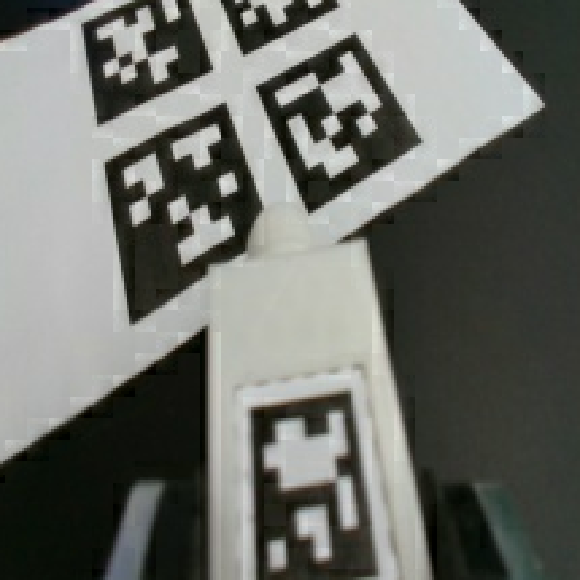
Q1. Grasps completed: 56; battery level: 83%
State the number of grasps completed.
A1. 56 grasps

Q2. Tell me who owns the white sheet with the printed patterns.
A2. Can't tell from the photo.

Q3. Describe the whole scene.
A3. A white sheet with several black-and-white square markers lies tilted across the upper left, on a dark background. A pale, off-white object with a rounded tip and its own marker label reaches up from the bottom, overlapping the sheet's edge. Blurry parts, probably the gripper's, show at the bottom on either side.

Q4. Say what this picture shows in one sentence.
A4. A pale, blocky object with a rounded tip and a black-and-white square-patterned marker on it points toward a white sheet printed with similar markers, over a dark surface.

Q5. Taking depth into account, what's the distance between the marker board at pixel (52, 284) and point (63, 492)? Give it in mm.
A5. 44 mm.

